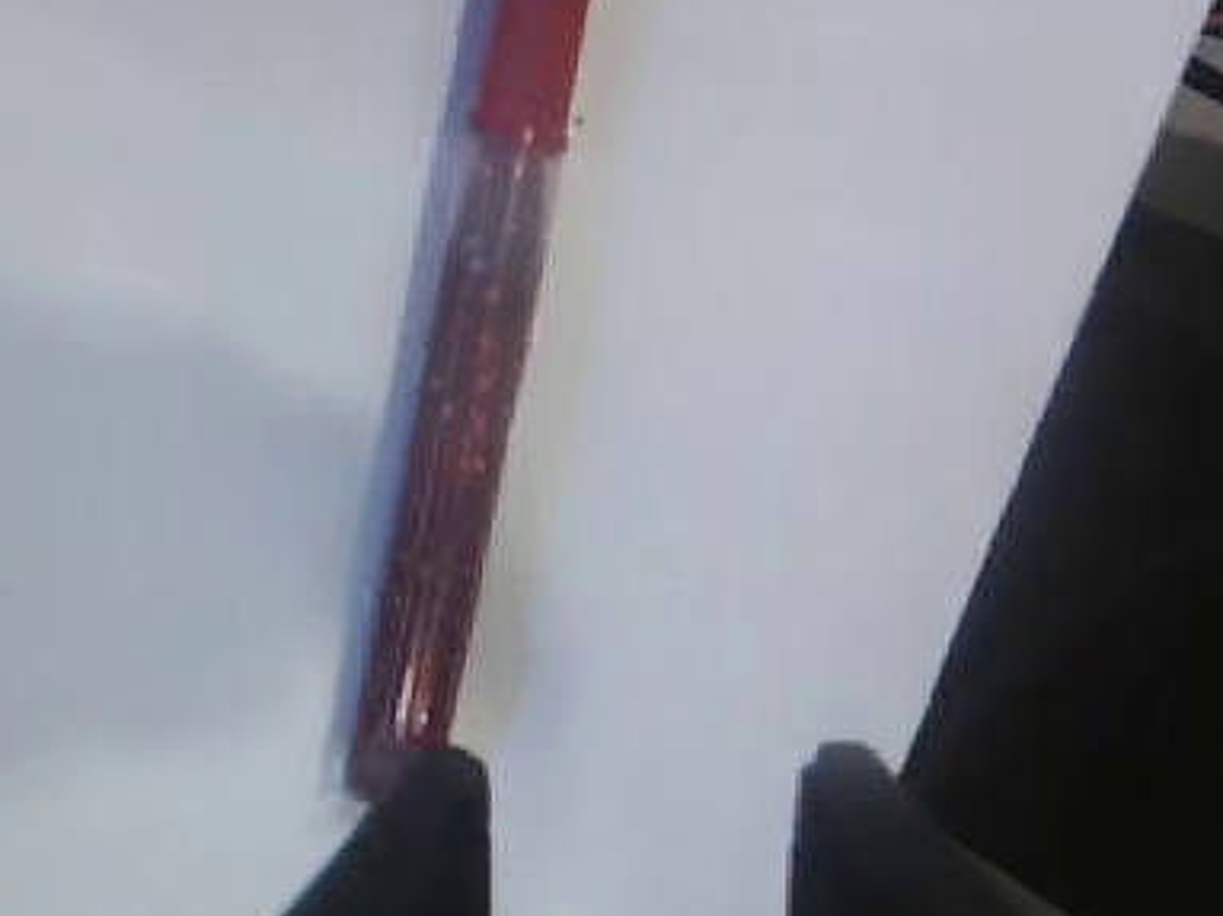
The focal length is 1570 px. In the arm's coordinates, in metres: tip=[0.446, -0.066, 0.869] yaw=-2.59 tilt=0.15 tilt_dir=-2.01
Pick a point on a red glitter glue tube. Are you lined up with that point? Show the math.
Red glitter glue tube: pixel (470, 339)
Spot straight below the gripper: (540, 452)
Error right in the picture ≈ -0.010 m
Error up in the picture ≈ 0.019 m
Picture right, in the arm's axes = (cos(yaw), sin(yaw)) = (cos(-2.59), sin(-2.59)) = (-0.852, -0.524)
Picture up, in the arm's axes = (-sin(yaw), cos(yaw)) = (0.524, -0.852)
Move = error right * picture right + error up * picture up = -0.010 * (-0.852, -0.524) + 0.019 * (0.524, -0.852) = (0.018, -0.011) m
Goal = tip + move = (0.446, -0.066) + (0.018, -0.011) = (0.464, -0.077) m
Distance to move = sqrt(0.018^2 + (-0.011)^2) = 0.021 m
Lined up (within 0.02 m)? 0.021 >= 0.02, so no
